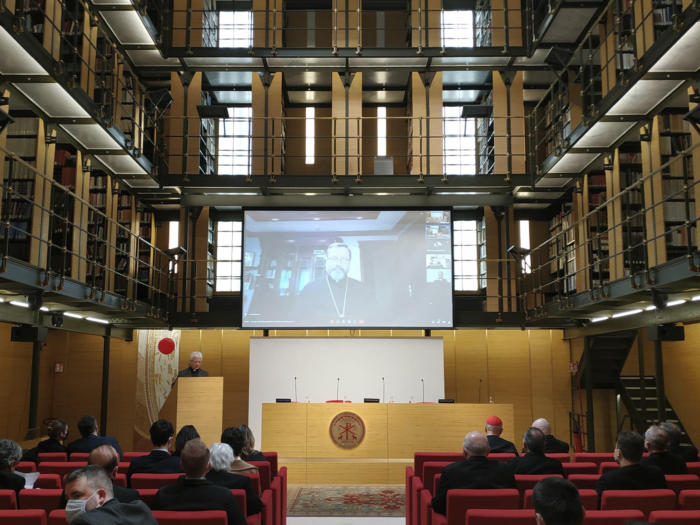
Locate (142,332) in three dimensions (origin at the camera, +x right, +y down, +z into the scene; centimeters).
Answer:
(-406, 138, 1278)

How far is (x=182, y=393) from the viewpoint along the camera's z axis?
10.3 metres

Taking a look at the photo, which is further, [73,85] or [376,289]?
[376,289]

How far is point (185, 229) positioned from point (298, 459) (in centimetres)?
530

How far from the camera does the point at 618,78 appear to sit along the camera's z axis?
26.5 ft

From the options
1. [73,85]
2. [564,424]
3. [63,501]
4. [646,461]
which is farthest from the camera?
[564,424]

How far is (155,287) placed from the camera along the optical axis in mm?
11765

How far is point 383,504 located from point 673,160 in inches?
191

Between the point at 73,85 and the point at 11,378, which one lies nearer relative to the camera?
the point at 73,85

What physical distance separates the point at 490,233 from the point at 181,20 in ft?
23.2

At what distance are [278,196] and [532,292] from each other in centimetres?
464

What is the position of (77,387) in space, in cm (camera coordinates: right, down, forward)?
(-539, 248, 1286)

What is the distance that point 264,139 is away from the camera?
12121mm

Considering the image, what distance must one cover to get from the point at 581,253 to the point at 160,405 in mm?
8202

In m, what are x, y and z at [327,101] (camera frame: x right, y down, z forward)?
(-0.48, -3.34, 13.67)

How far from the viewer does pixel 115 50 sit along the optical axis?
396 inches

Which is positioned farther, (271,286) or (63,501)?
(271,286)

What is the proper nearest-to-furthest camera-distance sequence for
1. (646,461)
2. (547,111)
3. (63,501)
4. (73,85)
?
(63,501)
(646,461)
(73,85)
(547,111)

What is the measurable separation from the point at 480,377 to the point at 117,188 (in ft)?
24.6

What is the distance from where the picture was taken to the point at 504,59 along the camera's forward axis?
11754 mm

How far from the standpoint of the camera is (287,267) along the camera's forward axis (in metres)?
11.1

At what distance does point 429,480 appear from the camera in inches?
209

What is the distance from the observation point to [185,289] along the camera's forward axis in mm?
12402
